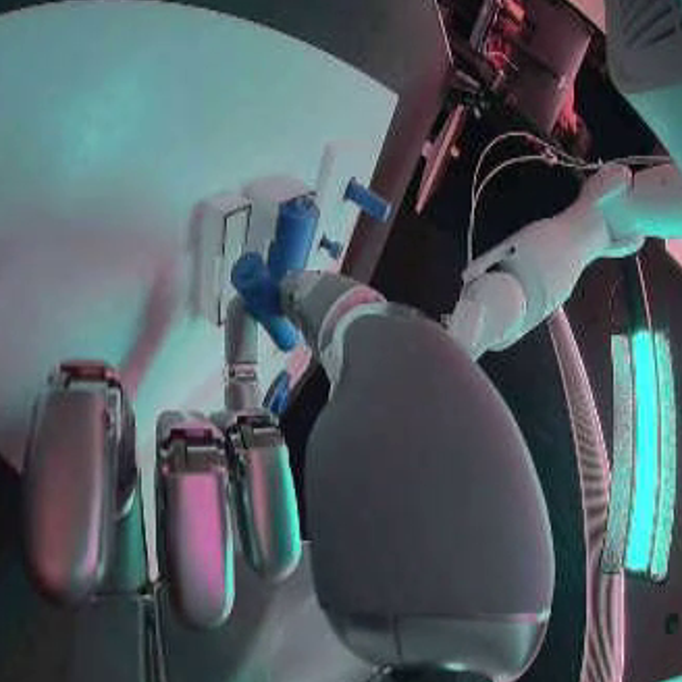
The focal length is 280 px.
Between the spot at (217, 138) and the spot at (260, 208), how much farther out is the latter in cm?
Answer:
2.9
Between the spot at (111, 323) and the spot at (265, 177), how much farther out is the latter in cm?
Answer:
5.5
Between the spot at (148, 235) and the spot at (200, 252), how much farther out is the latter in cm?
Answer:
3.2
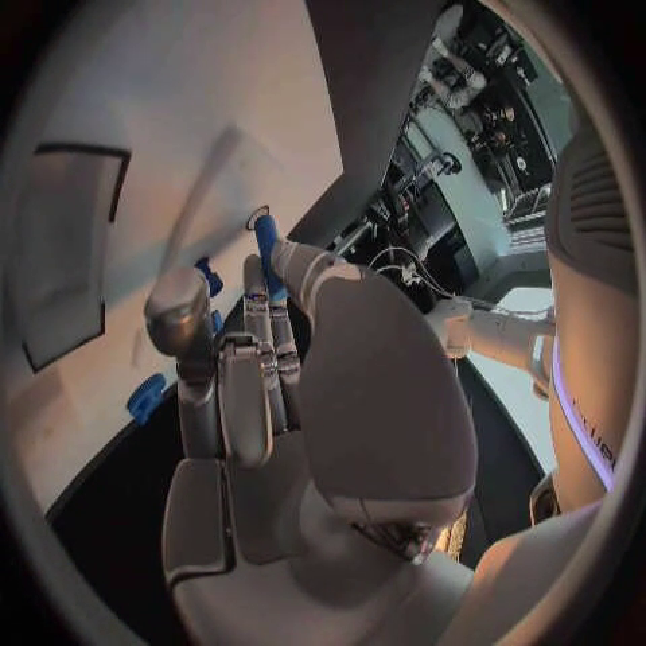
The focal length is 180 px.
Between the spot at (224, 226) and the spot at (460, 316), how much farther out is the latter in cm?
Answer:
25.2
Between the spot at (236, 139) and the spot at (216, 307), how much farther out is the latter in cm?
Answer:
13.3
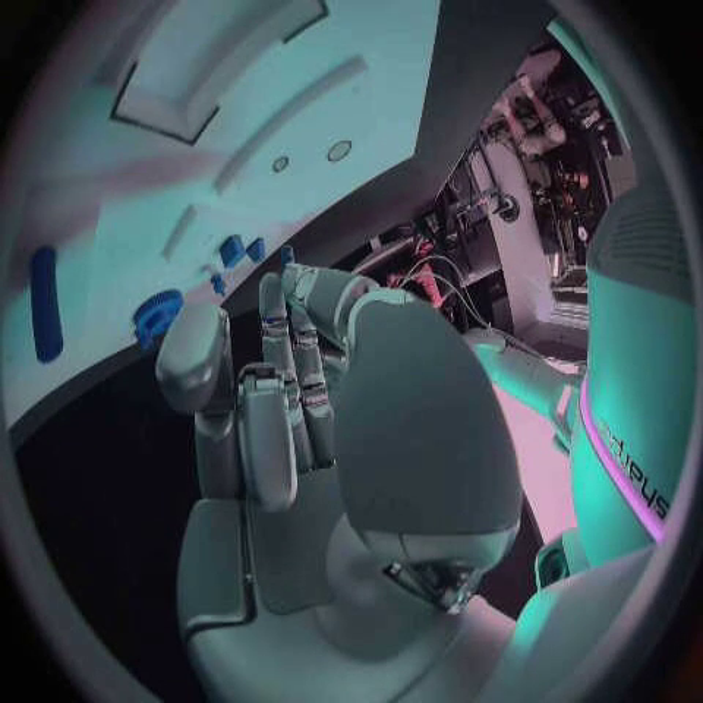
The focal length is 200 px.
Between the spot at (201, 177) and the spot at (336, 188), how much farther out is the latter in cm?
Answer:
11.1
